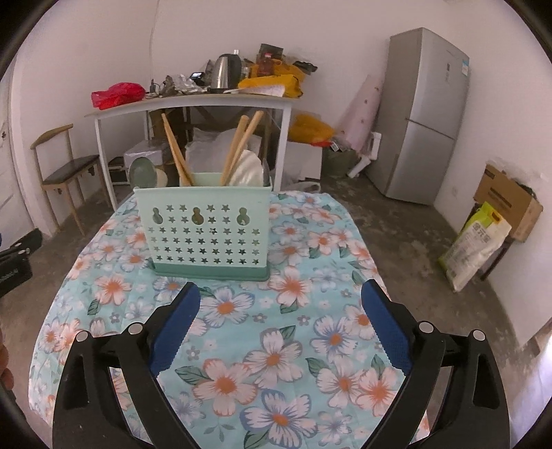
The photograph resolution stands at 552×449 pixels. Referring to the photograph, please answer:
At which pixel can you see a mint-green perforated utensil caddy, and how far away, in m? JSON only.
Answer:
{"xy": [207, 231], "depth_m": 0.258}

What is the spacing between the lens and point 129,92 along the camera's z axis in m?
0.743

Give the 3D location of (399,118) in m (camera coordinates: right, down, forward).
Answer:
(0.977, -0.906, 1.401)

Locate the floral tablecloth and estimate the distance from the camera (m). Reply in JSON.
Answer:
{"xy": [276, 345], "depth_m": 0.220}

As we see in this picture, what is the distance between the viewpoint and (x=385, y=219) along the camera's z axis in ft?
4.762

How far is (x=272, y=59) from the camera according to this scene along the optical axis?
1.089m

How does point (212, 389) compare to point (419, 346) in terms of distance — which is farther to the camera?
point (212, 389)

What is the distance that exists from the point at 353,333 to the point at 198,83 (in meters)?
1.393

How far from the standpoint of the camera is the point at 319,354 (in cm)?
21.7

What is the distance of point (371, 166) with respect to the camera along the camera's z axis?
194.0 centimetres

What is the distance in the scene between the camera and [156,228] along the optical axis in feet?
0.816

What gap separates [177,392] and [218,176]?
28.0 centimetres

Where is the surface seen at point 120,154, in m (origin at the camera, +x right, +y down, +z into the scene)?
(-1.549, -0.699, 1.508)

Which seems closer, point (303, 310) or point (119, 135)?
point (303, 310)

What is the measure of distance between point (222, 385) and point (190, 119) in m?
2.183

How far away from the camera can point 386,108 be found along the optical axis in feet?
5.126

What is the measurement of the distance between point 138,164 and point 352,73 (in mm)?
2129

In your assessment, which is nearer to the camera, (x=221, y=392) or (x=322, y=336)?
(x=221, y=392)

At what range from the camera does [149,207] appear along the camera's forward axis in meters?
0.232
